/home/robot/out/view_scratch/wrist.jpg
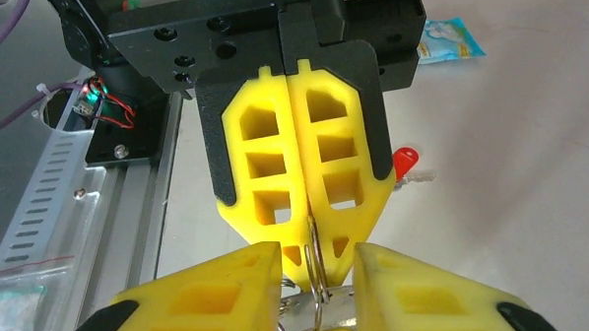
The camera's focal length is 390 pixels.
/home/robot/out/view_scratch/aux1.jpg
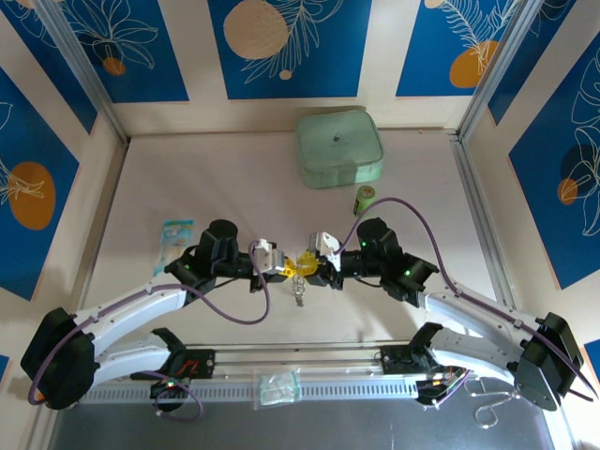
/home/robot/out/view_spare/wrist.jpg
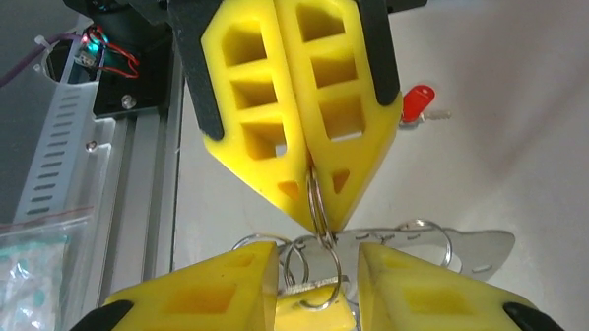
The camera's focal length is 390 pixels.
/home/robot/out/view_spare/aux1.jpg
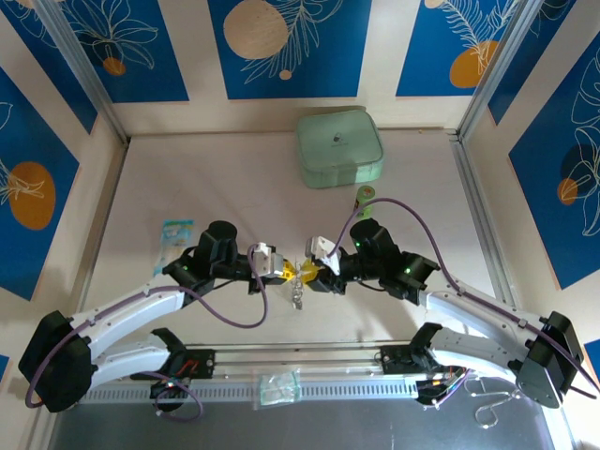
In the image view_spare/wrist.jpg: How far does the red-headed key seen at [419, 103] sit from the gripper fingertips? 27.7 centimetres
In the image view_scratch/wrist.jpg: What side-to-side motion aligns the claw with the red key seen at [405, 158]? 8.4 centimetres right
